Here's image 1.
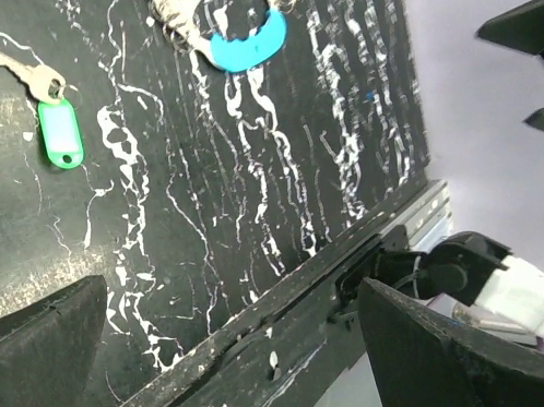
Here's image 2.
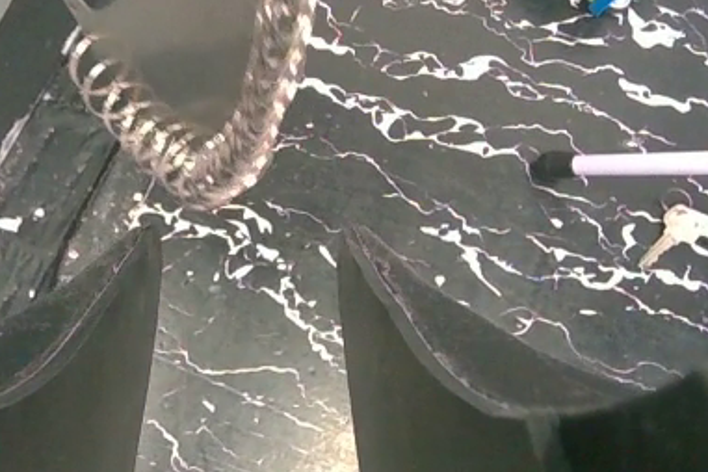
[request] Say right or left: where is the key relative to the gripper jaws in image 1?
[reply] left
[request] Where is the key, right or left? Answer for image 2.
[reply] right
